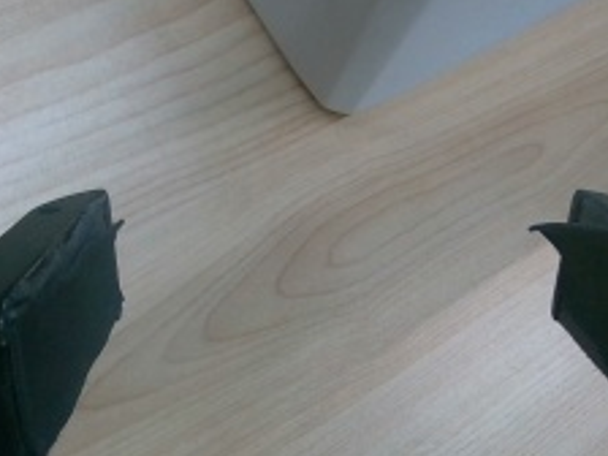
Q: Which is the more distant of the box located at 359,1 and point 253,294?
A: Point 253,294.
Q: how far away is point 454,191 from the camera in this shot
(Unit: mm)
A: 241 millimetres.
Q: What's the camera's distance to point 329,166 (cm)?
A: 23.3 centimetres.
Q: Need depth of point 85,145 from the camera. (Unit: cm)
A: 21.6 centimetres.
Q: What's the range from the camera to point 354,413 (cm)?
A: 21.3 centimetres.
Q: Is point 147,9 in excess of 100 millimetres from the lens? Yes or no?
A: Yes.
